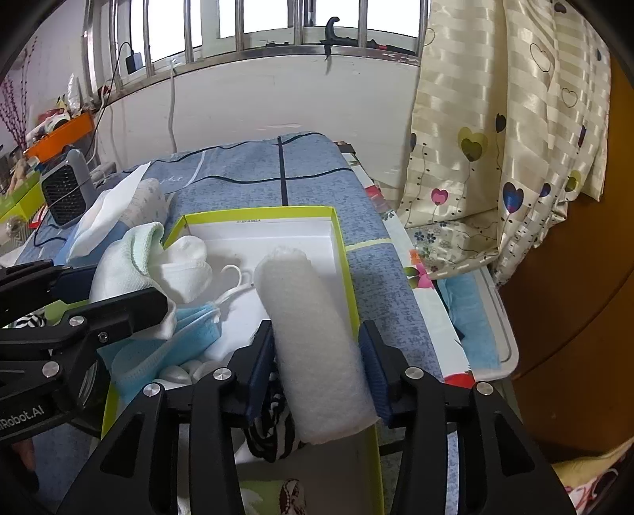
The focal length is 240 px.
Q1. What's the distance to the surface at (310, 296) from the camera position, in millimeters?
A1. About 111 mm from the camera.

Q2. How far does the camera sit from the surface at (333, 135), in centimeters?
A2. The surface at (333, 135) sits about 52.4 cm away.

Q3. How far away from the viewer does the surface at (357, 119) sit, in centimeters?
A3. Estimated at 48.8 cm.

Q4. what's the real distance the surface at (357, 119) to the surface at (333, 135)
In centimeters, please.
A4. About 7.2 cm apart.

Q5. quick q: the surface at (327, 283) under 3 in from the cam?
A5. No

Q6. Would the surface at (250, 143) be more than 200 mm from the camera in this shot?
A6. Yes

